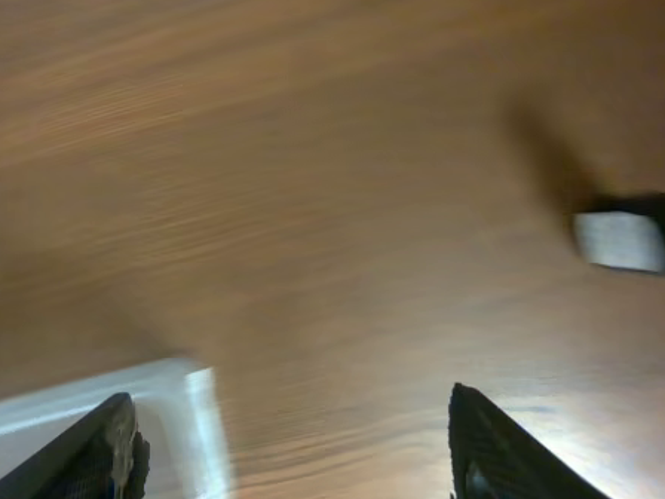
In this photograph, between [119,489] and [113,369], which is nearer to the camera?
[119,489]

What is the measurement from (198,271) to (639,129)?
33.2 cm

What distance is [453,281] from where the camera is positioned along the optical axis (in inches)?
14.13

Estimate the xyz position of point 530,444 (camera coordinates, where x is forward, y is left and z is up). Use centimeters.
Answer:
(7.5, -2.9, -2.9)

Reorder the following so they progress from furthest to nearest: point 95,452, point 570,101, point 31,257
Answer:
1. point 570,101
2. point 31,257
3. point 95,452

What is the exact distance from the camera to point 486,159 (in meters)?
0.358

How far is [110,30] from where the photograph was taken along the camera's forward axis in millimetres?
320

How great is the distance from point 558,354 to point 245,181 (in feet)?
0.849

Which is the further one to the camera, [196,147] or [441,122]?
[441,122]

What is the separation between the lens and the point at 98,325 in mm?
327

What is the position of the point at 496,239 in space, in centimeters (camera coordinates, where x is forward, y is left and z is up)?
(36.2, -11.6, 0.7)

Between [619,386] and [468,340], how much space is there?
4.63 inches

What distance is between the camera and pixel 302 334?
347mm

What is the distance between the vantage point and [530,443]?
75 mm

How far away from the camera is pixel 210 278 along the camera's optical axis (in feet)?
1.104

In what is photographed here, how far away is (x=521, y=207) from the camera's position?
36.3cm

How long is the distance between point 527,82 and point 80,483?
0.374 meters

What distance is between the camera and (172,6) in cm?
32.5

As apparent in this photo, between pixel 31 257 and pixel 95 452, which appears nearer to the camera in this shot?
pixel 95 452

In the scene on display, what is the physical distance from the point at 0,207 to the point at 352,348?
0.891 ft

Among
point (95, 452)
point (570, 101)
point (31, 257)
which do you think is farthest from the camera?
point (570, 101)

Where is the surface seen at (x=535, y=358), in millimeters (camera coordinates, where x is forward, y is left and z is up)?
(369, -145, -79)

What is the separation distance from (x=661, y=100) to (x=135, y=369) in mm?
423
